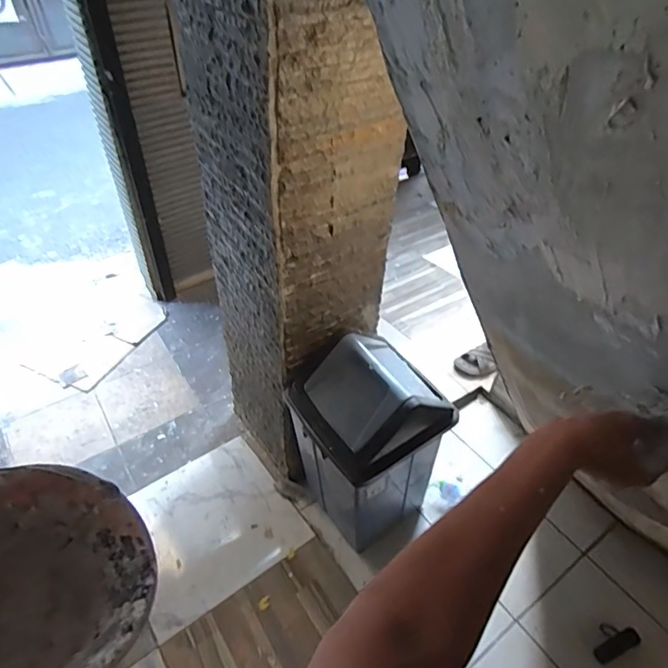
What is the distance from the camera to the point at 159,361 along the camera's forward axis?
2.028m

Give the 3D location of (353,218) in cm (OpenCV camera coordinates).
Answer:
(4.2, -24.6, 103.4)

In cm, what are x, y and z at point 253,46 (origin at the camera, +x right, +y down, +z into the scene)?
(-12.3, -44.0, 73.7)

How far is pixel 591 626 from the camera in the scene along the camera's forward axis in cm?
128.9

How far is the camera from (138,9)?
1.555 meters

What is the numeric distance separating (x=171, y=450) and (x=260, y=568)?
562mm

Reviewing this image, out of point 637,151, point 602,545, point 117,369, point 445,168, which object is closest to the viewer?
point 637,151

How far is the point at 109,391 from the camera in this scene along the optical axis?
1.877m

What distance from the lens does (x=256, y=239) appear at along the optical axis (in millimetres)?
1029

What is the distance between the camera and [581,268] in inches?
18.45

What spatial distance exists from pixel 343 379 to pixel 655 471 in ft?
2.412

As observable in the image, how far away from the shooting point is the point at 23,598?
0.608m

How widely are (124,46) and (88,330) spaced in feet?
3.688

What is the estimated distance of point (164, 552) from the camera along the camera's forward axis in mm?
1422

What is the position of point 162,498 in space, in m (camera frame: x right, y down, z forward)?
(-0.555, 0.532, 1.560)

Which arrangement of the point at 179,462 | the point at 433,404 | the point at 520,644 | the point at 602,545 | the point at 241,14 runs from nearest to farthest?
the point at 241,14, the point at 433,404, the point at 520,644, the point at 602,545, the point at 179,462

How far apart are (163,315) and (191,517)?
1.048 m

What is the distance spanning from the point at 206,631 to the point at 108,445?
0.750 meters

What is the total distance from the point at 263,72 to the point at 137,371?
1516 millimetres

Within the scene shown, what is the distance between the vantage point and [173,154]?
192.1 centimetres

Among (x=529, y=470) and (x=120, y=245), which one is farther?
(x=120, y=245)

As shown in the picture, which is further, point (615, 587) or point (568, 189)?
point (615, 587)

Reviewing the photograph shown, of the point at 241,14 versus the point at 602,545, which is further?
the point at 602,545
